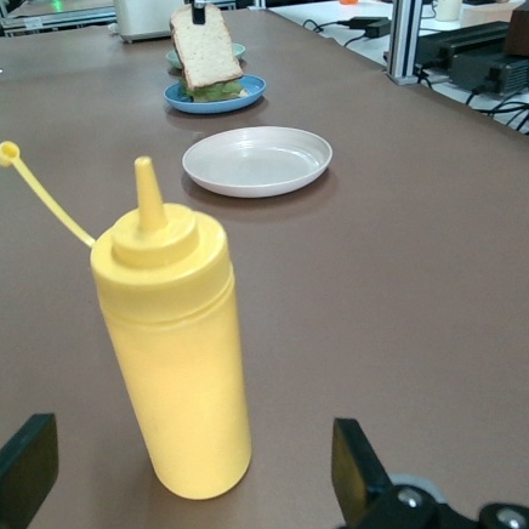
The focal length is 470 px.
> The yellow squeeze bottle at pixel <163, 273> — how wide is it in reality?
2.3 in
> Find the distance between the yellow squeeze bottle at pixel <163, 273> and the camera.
7.3 in
